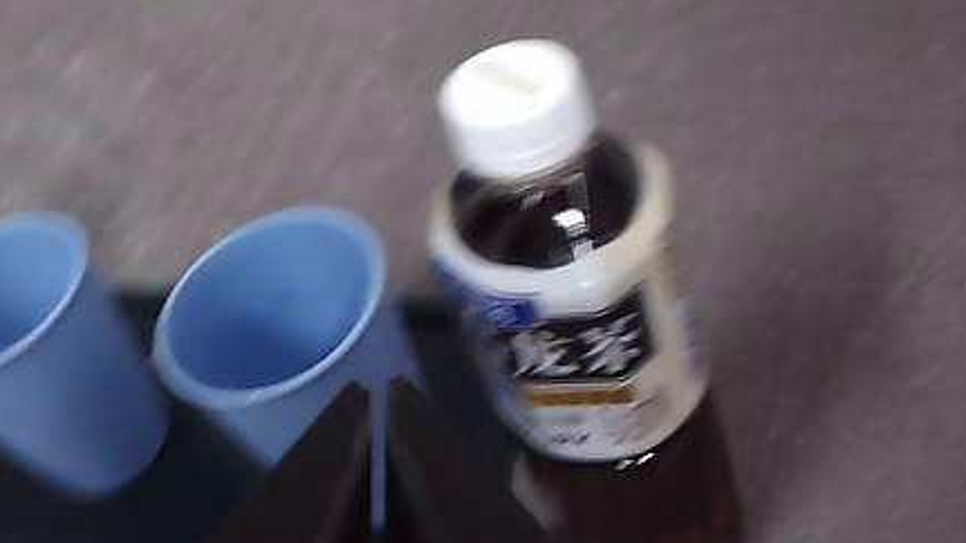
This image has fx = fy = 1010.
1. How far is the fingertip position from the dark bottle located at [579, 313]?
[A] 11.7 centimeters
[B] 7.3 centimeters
[A]
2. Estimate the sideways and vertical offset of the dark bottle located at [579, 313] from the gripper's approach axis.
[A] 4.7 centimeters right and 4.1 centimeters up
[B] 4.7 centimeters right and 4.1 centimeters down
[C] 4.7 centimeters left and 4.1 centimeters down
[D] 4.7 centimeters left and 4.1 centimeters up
[B]
